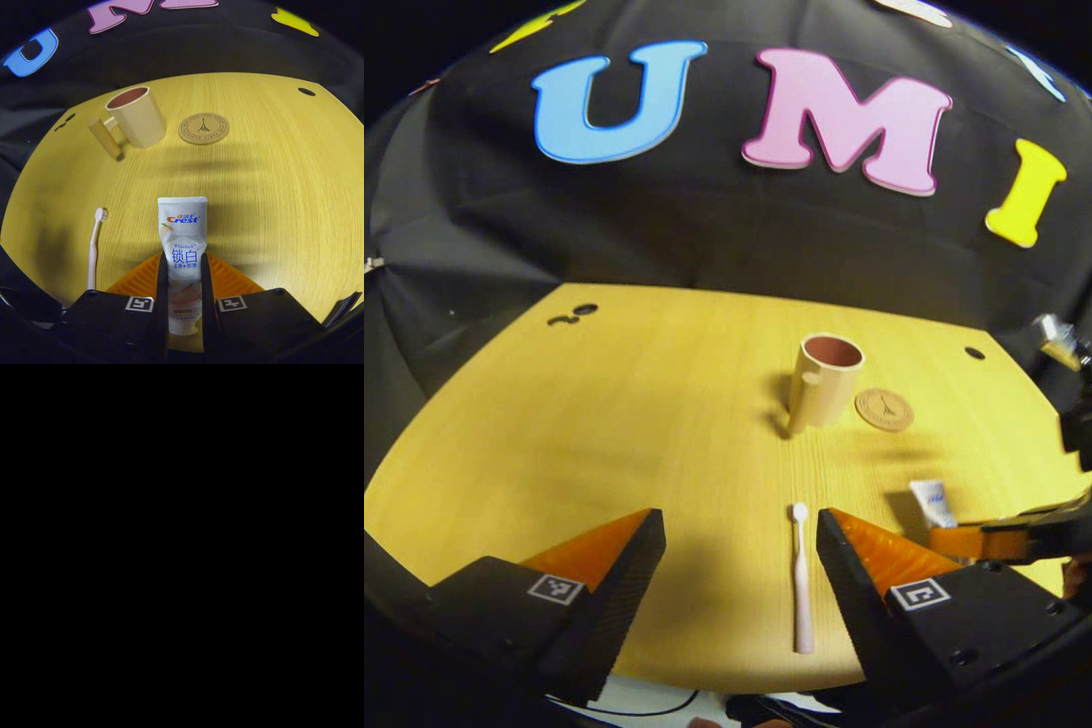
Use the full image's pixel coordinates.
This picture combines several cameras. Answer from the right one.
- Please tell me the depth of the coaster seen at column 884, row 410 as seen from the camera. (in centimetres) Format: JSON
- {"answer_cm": 39.8}
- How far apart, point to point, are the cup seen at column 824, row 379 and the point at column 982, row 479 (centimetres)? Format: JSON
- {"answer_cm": 26.5}
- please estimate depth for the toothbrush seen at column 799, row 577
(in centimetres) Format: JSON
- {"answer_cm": 21.1}
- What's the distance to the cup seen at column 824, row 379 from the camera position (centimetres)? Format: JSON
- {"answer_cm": 33.1}
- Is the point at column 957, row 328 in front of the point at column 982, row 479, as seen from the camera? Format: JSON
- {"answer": false}
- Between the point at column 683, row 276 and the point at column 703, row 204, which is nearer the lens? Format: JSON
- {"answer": "point at column 703, row 204"}
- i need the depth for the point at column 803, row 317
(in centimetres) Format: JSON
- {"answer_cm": 60.7}
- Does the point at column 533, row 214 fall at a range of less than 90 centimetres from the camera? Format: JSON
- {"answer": true}
